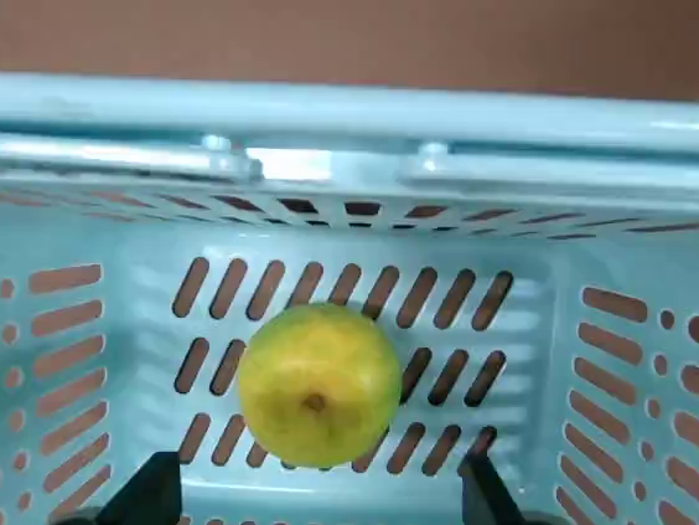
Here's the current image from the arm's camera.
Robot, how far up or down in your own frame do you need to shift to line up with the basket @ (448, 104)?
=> Estimate: 9.6 cm up.
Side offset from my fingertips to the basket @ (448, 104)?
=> Around 2.8 cm right.
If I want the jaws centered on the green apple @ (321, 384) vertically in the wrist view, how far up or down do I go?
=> Looks like 0.7 cm up.
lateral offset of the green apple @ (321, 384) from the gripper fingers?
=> Should be 0.6 cm left.
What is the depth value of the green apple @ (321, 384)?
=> It's roughly 21.8 cm from the lens.
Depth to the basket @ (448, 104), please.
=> The camera is 9.1 cm from the basket @ (448, 104).
